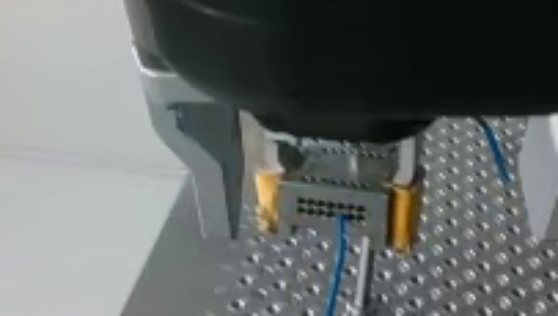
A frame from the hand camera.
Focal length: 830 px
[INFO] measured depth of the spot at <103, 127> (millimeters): 1705
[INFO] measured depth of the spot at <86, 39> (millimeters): 1589
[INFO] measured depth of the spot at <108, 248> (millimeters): 1576
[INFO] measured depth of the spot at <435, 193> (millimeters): 567
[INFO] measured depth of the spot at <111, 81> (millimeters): 1636
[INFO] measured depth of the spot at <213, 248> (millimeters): 514
